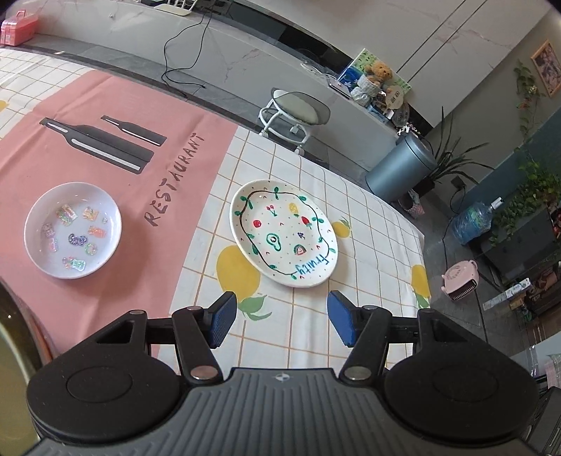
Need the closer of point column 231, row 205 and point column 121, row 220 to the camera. point column 121, row 220
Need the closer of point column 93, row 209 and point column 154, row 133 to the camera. point column 93, row 209
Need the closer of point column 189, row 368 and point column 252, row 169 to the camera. point column 189, row 368
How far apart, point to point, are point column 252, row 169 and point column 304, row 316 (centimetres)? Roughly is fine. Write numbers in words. twenty centimetres
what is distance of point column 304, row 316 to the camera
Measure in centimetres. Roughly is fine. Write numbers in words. twenty-six centimetres
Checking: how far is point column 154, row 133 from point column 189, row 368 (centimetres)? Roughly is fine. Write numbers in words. thirty-one centimetres
